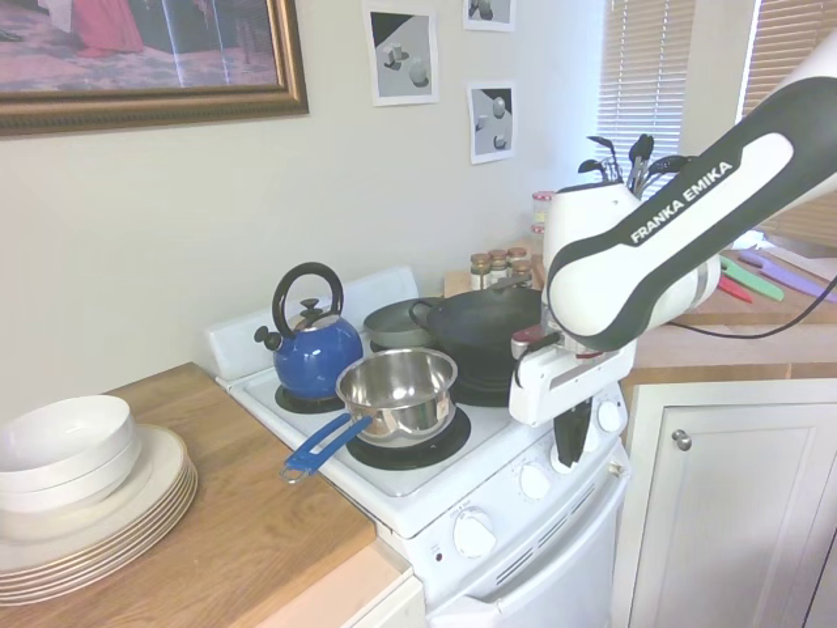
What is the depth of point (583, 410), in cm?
63.1
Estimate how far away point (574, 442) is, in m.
0.64
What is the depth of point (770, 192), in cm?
32.8
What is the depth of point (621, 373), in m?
0.65
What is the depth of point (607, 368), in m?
0.63
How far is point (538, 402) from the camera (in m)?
0.56
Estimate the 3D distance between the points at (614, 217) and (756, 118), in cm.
18.4
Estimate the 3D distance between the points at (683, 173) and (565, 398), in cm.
29.7
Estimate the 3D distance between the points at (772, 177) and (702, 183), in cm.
4.0
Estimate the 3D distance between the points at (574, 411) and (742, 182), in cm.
34.8
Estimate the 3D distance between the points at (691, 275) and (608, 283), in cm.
9.4
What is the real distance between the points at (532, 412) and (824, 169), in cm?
33.6
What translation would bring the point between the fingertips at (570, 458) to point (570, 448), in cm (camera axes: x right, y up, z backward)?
-0.7, 2.0, 2.5
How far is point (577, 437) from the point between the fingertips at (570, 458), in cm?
4.0
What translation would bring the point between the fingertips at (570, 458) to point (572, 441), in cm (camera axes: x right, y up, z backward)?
-0.7, 2.9, 2.9
